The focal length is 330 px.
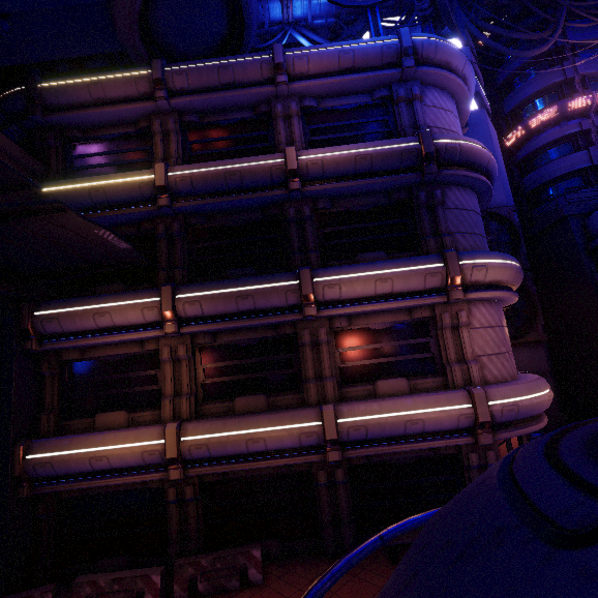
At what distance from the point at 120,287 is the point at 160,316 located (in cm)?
245

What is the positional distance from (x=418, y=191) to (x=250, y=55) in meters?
8.56

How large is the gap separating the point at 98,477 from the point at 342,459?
8.04 metres

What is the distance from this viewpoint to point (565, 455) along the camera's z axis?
2009 millimetres

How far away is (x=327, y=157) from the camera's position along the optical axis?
1236 centimetres

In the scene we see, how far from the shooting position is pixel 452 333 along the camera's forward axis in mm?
11757

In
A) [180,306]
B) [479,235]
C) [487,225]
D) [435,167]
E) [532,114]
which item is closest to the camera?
[180,306]

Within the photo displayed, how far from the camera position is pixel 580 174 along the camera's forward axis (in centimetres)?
2555

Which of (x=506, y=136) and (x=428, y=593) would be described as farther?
(x=506, y=136)

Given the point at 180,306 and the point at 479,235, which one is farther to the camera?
the point at 479,235

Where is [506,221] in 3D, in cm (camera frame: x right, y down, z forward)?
(1280, -471, 2046)

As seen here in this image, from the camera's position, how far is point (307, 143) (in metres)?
13.9

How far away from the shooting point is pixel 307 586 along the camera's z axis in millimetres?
8917

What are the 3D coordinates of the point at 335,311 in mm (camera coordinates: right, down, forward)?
(1285, 471, 11470)

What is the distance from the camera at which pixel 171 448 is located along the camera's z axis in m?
10.3

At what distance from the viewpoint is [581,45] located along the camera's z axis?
2724 cm

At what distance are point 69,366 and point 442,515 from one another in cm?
1392

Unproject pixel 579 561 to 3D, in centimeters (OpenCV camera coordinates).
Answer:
(106, 99, 120)

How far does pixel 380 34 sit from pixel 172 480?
65.2 feet

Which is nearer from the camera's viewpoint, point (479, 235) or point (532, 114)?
point (479, 235)

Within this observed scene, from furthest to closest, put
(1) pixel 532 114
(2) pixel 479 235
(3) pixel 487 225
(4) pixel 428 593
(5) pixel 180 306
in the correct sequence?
1. (1) pixel 532 114
2. (3) pixel 487 225
3. (2) pixel 479 235
4. (5) pixel 180 306
5. (4) pixel 428 593

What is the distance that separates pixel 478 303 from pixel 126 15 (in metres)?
16.8

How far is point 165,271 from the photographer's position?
40.8ft
